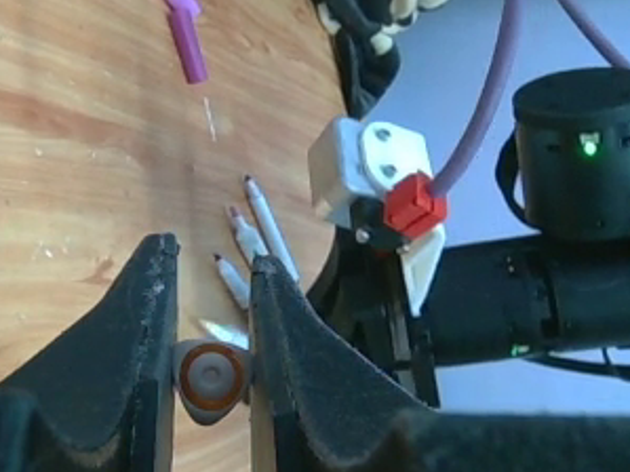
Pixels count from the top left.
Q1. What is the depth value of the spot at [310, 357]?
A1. Roughly 9.6 centimetres from the viewpoint.

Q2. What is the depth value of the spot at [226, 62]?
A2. Roughly 51.4 centimetres from the viewpoint.

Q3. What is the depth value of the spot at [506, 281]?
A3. Roughly 38.4 centimetres from the viewpoint.

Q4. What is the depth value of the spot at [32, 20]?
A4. Roughly 32.3 centimetres from the viewpoint.

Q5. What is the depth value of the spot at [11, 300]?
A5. Roughly 28.7 centimetres from the viewpoint.

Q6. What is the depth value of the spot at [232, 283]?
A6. Roughly 45.5 centimetres from the viewpoint.

